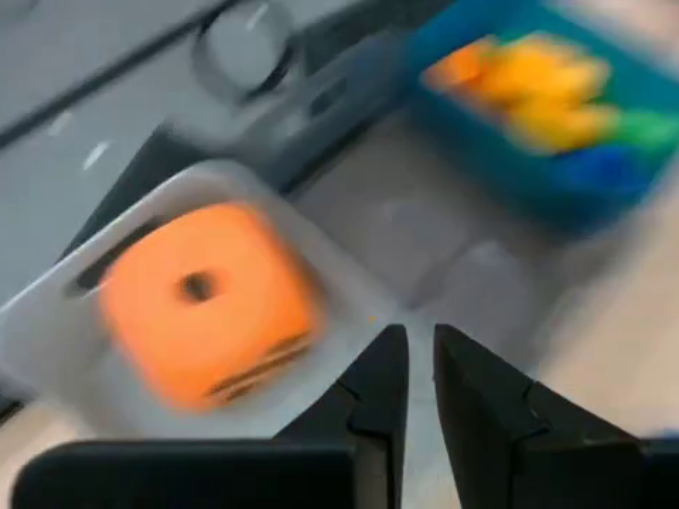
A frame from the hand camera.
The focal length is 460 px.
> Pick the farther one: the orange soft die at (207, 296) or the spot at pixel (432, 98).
It would be the spot at pixel (432, 98).
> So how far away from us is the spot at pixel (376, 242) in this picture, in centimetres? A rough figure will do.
About 31cm.
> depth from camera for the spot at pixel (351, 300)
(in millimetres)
I'd estimate 244mm.
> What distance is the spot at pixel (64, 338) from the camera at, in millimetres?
About 233mm.
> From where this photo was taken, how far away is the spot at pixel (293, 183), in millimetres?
Maybe 315mm.
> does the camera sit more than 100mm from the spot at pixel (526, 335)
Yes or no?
yes
